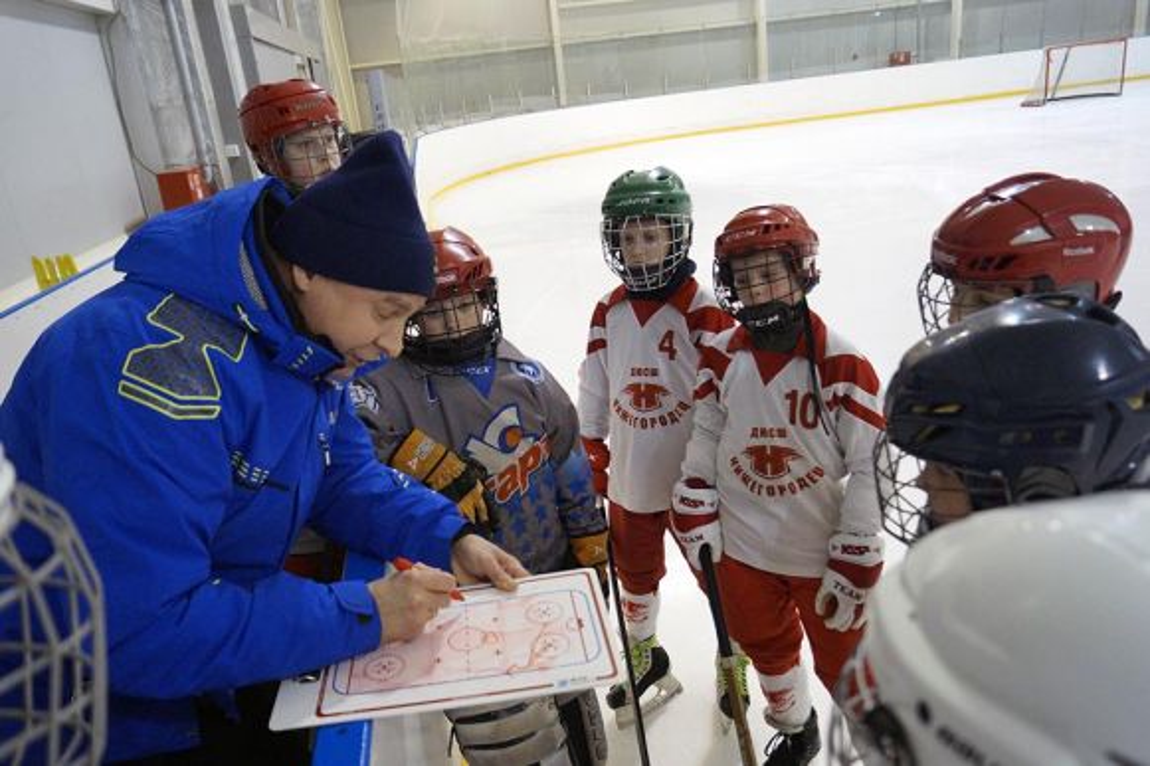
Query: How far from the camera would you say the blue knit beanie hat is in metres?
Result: ~1.31 m
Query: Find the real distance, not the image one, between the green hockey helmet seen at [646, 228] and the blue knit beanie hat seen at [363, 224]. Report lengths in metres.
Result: ~1.01 m
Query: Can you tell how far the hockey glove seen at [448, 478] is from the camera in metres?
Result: ~1.84 m
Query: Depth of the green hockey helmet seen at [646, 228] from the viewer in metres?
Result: ~2.23 m
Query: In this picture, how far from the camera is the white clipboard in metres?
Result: ~1.29 m
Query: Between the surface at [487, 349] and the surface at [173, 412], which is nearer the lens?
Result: the surface at [173, 412]
